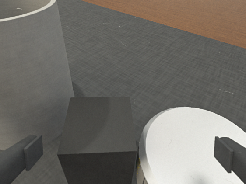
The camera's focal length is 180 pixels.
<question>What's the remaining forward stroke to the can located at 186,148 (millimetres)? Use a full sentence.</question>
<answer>The approach-axis offset between the TCP and the can located at 186,148 is 18 millimetres.</answer>
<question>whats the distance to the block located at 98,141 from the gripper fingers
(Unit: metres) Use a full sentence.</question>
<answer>From the fingertips, the distance to the block located at 98,141 comes to 0.018 metres.</answer>
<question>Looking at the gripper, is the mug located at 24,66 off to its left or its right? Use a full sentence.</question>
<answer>The side of the gripper that the mug located at 24,66 is on is the left.</answer>
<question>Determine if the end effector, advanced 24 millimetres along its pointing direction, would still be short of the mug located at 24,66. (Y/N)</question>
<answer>N.</answer>
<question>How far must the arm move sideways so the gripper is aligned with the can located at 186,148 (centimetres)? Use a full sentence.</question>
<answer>The lateral move that lines the hand up with the can located at 186,148 is 3.9 centimetres to the right.</answer>
